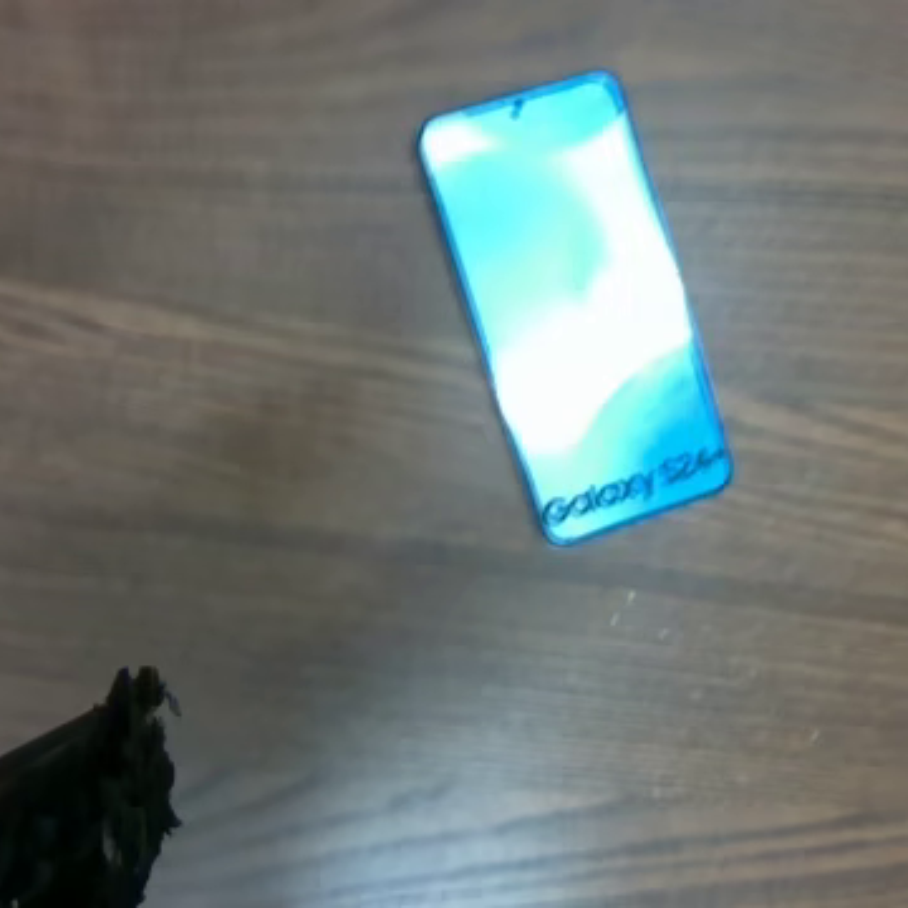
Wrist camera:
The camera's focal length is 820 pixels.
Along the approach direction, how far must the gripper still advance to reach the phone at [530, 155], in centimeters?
About 23.2 cm.

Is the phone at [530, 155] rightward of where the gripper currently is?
no

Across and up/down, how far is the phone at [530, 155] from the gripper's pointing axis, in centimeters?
Left 1.2 cm, up 4.1 cm.

